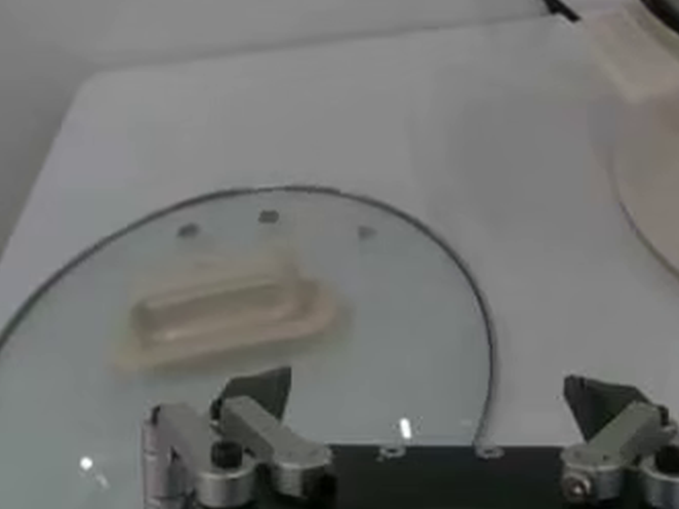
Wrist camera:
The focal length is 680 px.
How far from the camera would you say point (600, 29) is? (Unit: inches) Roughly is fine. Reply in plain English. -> Along the camera's viewing axis, point (600, 29) is 14 inches out.
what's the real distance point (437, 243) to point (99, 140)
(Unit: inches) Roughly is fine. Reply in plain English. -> Measured in 3D, the distance from point (437, 243) to point (99, 140) is 12 inches.
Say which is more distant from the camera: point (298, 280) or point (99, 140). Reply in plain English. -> Ranking point (298, 280) and point (99, 140) by depth, the farther comes out as point (99, 140).
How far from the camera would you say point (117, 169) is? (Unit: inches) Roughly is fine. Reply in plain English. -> Point (117, 169) has a depth from the camera of 21 inches.
